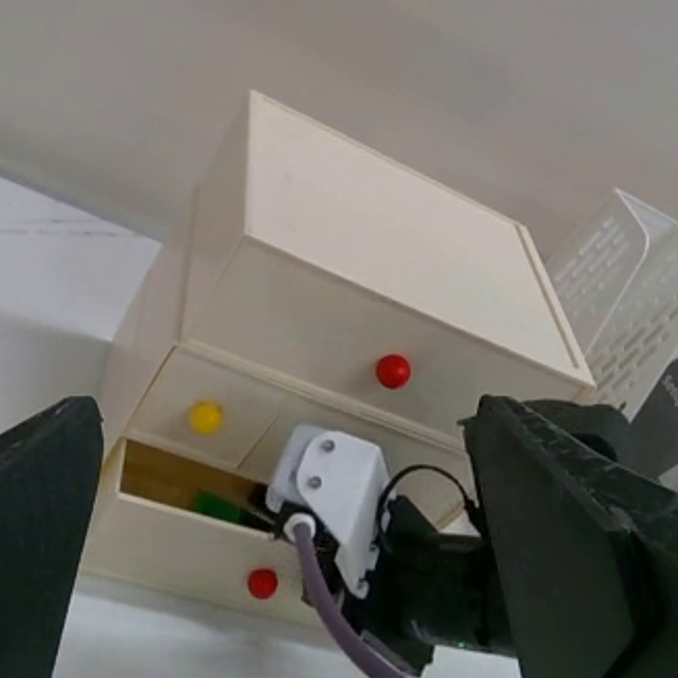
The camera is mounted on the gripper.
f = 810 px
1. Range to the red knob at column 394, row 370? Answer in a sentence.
The red knob at column 394, row 370 sits about 442 mm away.
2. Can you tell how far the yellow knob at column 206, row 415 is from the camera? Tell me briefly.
Estimated at 460 mm.
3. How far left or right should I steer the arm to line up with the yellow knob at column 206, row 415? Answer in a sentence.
It's 55 mm left.
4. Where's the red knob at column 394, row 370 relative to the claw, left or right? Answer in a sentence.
Pretty sure it's right.
